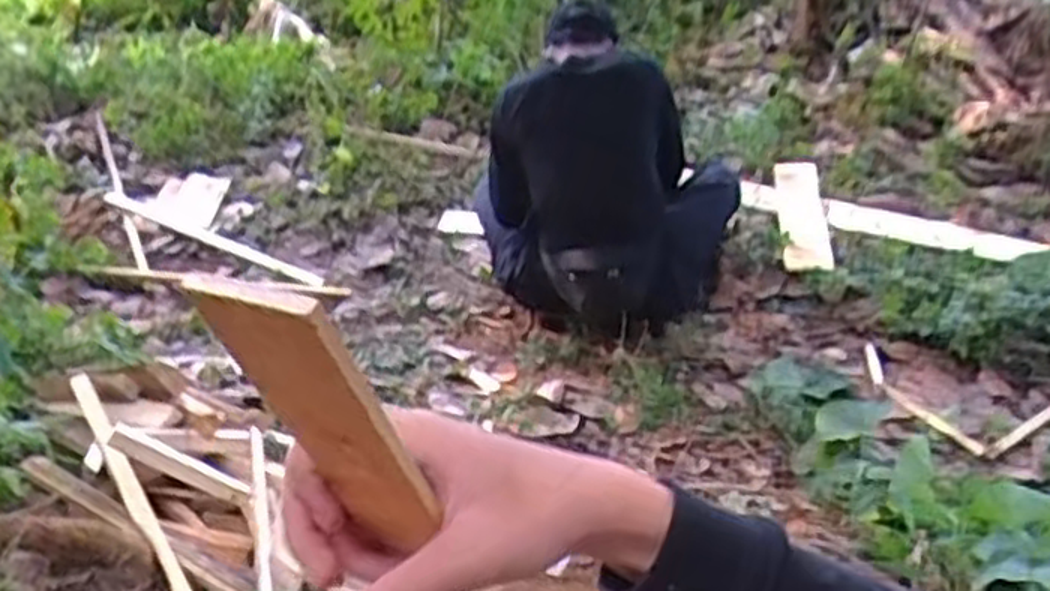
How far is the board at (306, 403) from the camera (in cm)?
35.0
